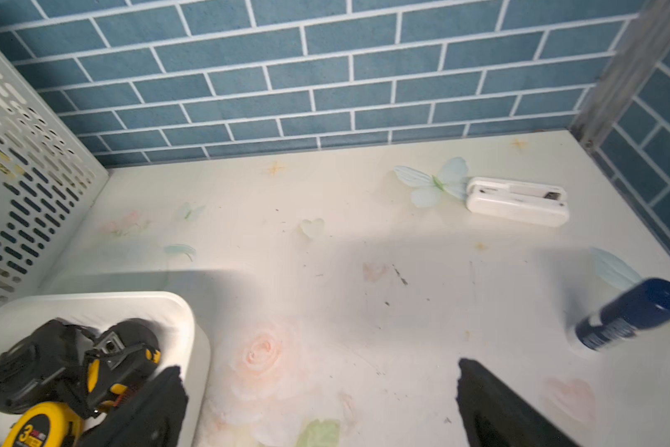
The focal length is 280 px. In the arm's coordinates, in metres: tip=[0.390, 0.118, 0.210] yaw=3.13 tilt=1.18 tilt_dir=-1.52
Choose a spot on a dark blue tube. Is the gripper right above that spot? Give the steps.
Dark blue tube: pixel (631, 318)
Going straight down, the gripper lands at: (350, 436)
Gap right in the picture ≈ 0.220 m
Gap up in the picture ≈ 0.060 m
Picture right, in the arm's axes = (cos(yaw), sin(yaw)) = (cos(3.13), sin(3.13)) = (-1.000, 0.012)
Picture up, in the arm's axes = (-sin(yaw), cos(yaw)) = (-0.012, -1.000)
Move = gap right × picture right + gap up × picture up = 0.220 × (-1.000, 0.012) + 0.060 × (-0.012, -1.000) = (-0.221, -0.057) m
Goal = tip + move = (0.390, 0.118) + (-0.221, -0.057) = (0.169, 0.061) m
Distance to move = √((-0.221)² + (-0.057)²) = 0.228 m
Lined up (within 0.02 m)? 0.228 ≥ 0.02, so no
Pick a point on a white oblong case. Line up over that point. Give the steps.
White oblong case: pixel (517, 202)
Going straight down, the gripper lands at: (350, 436)
Gap right in the picture ≈ 0.218 m
Gap up in the picture ≈ 0.208 m
Picture right, in the arm's axes = (cos(yaw), sin(yaw)) = (cos(3.13), sin(3.13)) = (-1.000, 0.012)
Picture up, in the arm's axes = (-sin(yaw), cos(yaw)) = (-0.012, -1.000)
Move = gap right × picture right + gap up × picture up = 0.218 × (-1.000, 0.012) + 0.208 × (-0.012, -1.000) = (-0.220, -0.205) m
Goal = tip + move = (0.390, 0.118) + (-0.220, -0.205) = (0.170, -0.087) m
Distance to move = √((-0.220)² + (-0.205)²) = 0.301 m
Lined up to begin with (within 0.02 m)? 0.301 ≥ 0.02, so no
